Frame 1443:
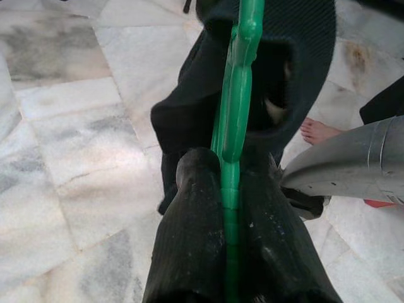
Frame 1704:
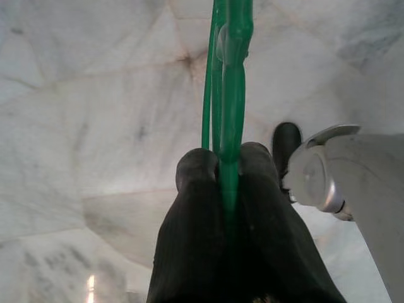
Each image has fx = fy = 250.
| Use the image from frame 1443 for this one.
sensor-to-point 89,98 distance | 32.5 inches |
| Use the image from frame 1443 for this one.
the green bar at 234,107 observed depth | 2.9 inches |
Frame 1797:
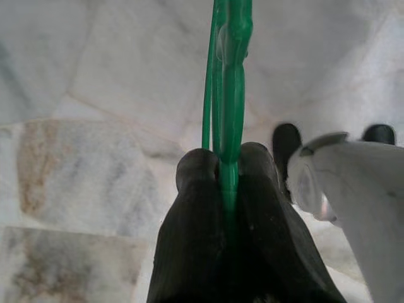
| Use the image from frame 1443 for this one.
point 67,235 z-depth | 26.6 inches |
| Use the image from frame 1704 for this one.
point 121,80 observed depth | 24.7 inches |
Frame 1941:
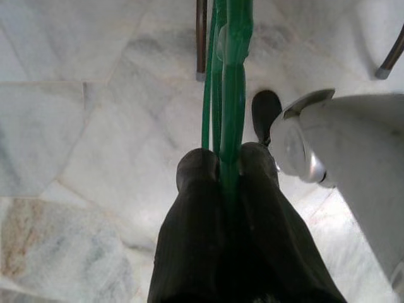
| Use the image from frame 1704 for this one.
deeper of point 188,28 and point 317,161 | point 188,28 |
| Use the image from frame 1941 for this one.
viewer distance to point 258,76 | 22.8 inches |
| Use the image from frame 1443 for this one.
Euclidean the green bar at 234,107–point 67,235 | 29.4 inches |
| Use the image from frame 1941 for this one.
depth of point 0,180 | 27.9 inches |
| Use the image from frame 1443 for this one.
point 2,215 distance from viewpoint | 26.5 inches |
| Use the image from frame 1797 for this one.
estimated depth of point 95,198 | 27.3 inches |
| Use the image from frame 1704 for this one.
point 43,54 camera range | 25.4 inches |
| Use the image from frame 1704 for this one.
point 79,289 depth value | 28.7 inches |
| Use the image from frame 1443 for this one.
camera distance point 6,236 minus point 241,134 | 22.9 inches |
